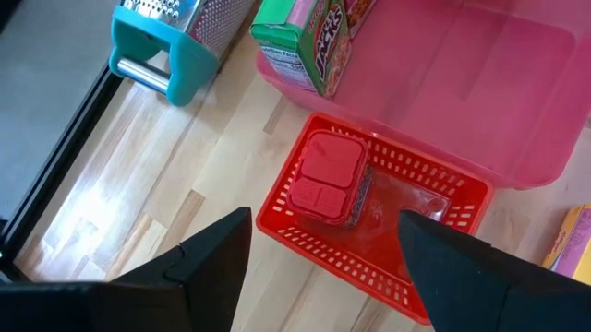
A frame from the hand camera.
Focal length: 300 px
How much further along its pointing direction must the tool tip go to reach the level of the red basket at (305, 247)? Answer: 11.1 centimeters
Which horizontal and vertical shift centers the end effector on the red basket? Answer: Left 0.5 centimeters, then down 8.8 centimeters
